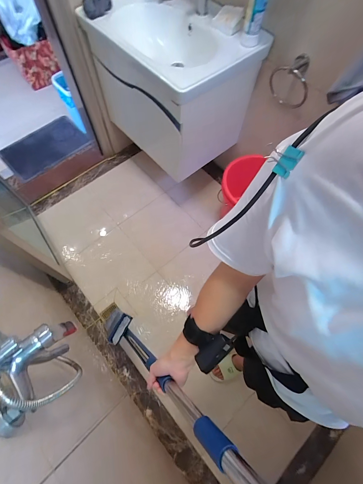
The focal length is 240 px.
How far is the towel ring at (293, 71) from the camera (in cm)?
97.8
